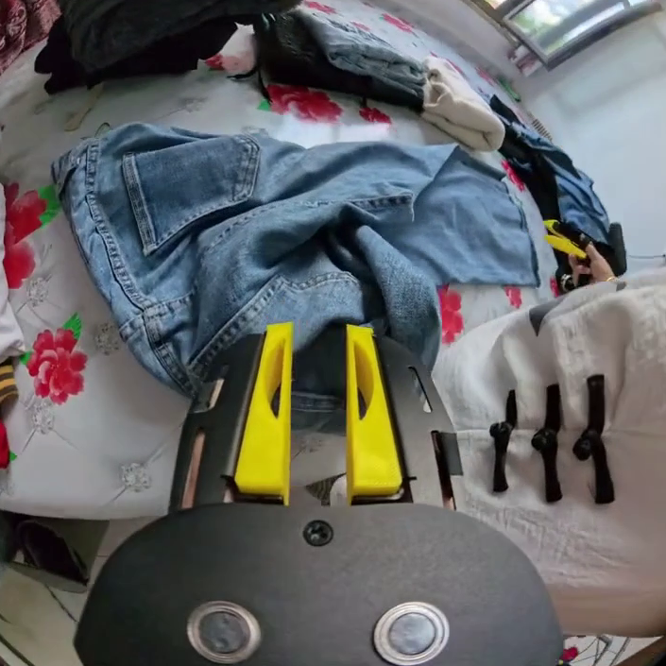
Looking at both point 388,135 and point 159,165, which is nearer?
point 159,165

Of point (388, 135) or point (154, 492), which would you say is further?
point (388, 135)

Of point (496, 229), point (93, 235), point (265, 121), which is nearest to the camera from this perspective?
point (93, 235)

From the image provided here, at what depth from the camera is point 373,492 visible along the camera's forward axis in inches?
2.46

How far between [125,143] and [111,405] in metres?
0.280

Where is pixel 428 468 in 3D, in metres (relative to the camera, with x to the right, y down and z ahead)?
(0.027, 0.037, 0.066)

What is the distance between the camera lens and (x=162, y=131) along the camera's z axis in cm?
21.2

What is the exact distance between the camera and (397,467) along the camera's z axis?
6.7cm

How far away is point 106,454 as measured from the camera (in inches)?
7.11

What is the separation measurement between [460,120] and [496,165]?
0.236 metres

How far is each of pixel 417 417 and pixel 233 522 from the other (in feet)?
0.198

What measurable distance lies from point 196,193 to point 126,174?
0.282ft

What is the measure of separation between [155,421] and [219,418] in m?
0.197

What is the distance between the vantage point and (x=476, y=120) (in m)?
0.454

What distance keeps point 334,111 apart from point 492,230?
38.2 centimetres

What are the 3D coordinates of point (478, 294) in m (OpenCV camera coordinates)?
(0.264, -0.069, 0.440)

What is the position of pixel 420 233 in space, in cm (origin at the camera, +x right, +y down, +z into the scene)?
(13.3, -14.9, 37.4)

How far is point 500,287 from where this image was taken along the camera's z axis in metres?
0.474

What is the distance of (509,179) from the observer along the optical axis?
0.632 meters

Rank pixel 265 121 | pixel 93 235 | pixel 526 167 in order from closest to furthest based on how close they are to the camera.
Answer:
pixel 93 235
pixel 265 121
pixel 526 167

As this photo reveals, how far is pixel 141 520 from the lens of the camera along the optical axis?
186mm

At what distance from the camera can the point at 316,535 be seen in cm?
5.0
